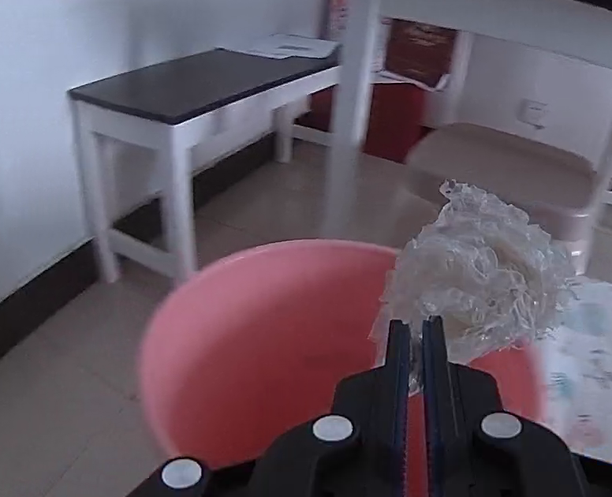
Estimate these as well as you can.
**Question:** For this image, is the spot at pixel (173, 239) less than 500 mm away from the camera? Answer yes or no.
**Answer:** No.

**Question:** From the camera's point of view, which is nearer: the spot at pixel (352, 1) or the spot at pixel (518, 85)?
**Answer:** spot at pixel (352, 1)

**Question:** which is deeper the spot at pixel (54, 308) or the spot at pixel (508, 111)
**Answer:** spot at pixel (508, 111)

